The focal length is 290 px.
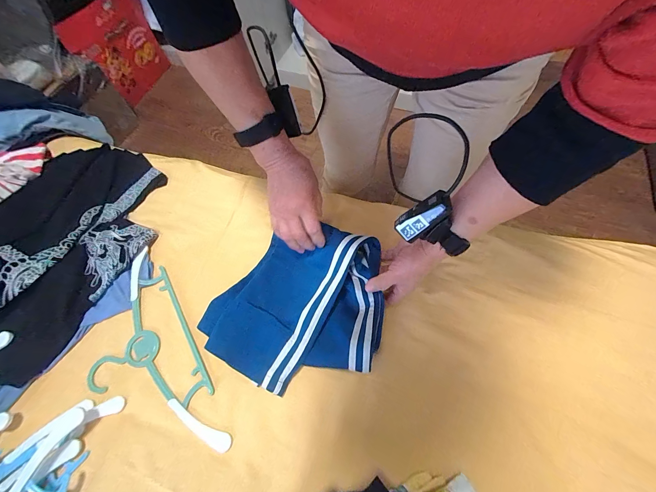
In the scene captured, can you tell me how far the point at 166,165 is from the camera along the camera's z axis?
64.9 centimetres

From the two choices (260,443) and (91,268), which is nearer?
(260,443)

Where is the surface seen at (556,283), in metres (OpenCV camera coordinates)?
(0.376, 0.062, 0.472)

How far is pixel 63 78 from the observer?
1112mm

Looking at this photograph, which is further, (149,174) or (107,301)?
(149,174)

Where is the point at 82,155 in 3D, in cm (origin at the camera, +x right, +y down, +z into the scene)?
(-54.8, -20.1, 64.0)

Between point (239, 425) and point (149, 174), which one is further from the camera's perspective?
point (149, 174)

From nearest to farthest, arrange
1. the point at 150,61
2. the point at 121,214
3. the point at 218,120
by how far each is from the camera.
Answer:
the point at 121,214
the point at 218,120
the point at 150,61

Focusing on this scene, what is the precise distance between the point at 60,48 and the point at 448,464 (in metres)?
1.763

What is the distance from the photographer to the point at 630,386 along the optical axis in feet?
1.326

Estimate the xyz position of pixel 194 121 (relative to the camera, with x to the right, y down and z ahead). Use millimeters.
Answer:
(-720, -673, 1547)

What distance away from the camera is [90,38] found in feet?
3.970

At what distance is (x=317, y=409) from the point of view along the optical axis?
40.6cm

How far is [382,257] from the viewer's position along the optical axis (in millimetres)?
495

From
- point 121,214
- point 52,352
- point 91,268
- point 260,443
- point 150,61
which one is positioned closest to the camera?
point 260,443

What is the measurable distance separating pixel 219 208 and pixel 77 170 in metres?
0.319

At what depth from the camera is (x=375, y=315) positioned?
0.423m

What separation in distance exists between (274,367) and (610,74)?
0.456 metres

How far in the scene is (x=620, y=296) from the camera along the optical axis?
47.4 centimetres

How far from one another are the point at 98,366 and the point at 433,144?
2.244ft

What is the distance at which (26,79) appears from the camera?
3.283ft

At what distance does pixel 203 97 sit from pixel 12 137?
1.128m

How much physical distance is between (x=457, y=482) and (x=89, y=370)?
1.824 feet
